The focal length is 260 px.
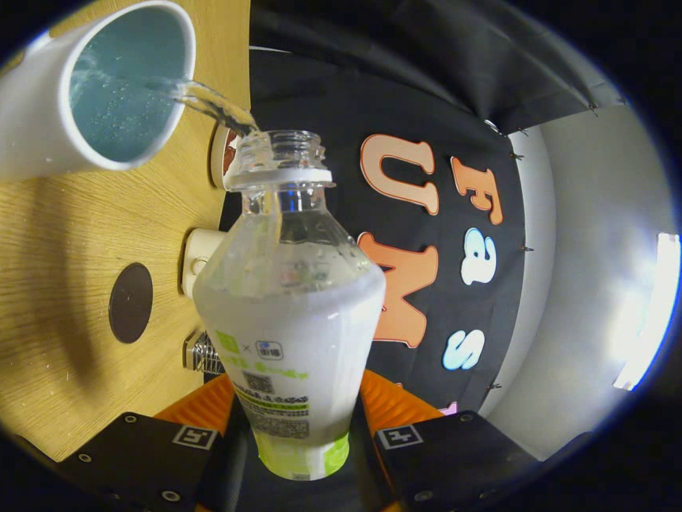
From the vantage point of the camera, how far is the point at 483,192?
3.207 feet

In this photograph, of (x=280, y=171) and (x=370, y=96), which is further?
(x=370, y=96)

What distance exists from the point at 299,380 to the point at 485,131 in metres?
1.48

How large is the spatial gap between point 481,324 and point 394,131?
0.92 meters

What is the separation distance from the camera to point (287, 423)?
82mm

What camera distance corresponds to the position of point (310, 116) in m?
0.73

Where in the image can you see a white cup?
(96, 89)

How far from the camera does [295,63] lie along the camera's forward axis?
0.71 meters

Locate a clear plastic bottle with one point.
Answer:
(294, 311)

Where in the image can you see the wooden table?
(48, 232)

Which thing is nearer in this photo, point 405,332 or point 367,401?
point 367,401

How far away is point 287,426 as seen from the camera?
0.273 ft

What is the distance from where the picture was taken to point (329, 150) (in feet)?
2.43

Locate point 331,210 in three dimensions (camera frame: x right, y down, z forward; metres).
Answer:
(-0.025, -0.147, 0.720)

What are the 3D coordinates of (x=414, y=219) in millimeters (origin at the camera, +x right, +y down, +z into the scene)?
(240, -131, 808)

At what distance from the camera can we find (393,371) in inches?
30.35

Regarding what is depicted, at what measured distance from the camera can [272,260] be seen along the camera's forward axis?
0.07 metres

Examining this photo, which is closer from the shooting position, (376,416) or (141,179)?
(376,416)

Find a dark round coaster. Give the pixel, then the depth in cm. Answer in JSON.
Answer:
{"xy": [131, 303], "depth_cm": 26.1}

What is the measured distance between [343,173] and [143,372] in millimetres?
751

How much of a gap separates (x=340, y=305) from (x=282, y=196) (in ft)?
0.13
